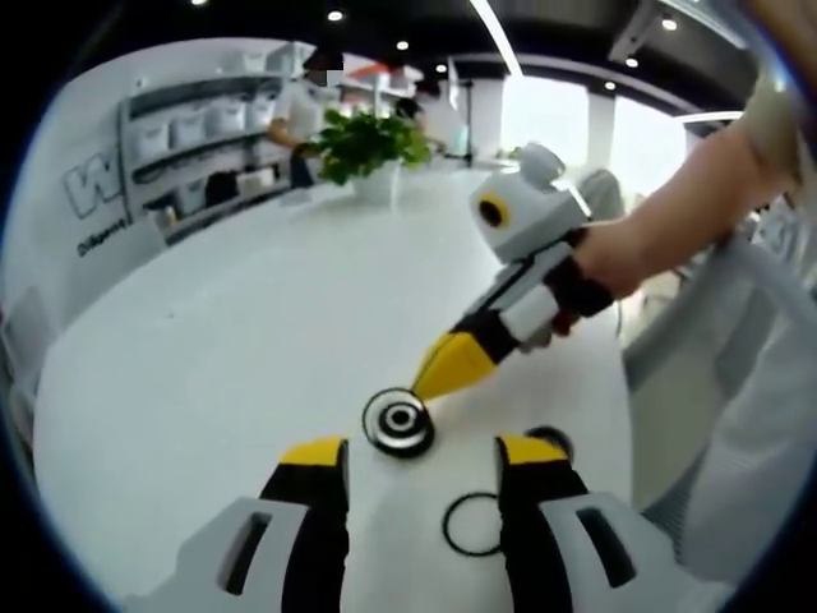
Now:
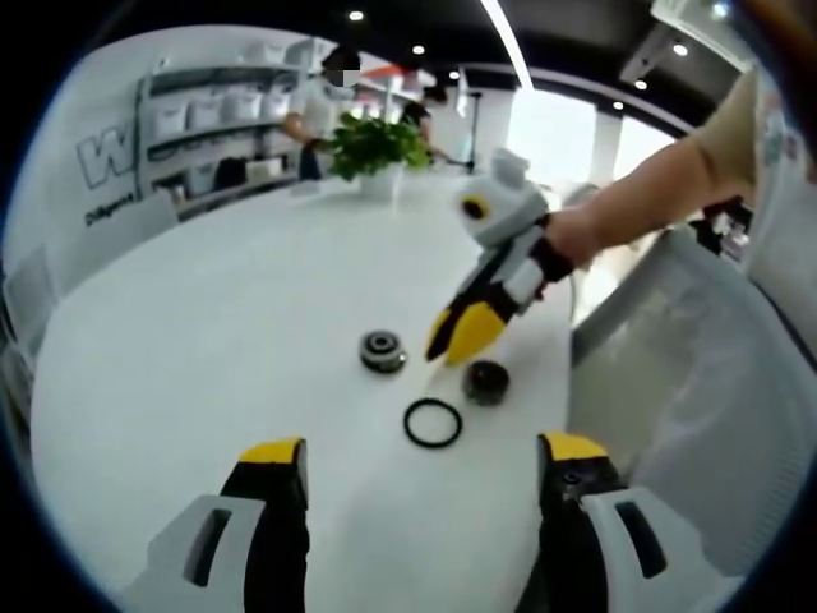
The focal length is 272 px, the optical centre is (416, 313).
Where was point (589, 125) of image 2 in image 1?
[582, 108]
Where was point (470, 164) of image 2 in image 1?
[467, 156]
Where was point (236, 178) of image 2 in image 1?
[227, 192]
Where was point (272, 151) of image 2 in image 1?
[263, 161]
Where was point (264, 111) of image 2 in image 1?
[250, 121]
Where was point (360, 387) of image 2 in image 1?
[380, 477]
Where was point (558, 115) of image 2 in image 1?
[550, 100]
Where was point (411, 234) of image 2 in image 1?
[419, 241]
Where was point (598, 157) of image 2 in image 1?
[594, 139]
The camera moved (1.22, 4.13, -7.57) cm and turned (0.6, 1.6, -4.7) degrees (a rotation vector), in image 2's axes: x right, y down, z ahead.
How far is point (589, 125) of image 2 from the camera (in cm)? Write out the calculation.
Match in image 1: (582, 108)
Lens distortion: too large to triangulate
Depth ≈ 327.5 cm
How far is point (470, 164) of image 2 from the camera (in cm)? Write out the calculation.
Match in image 1: (467, 156)
Lens distortion: too large to triangulate
Depth ≈ 188.1 cm
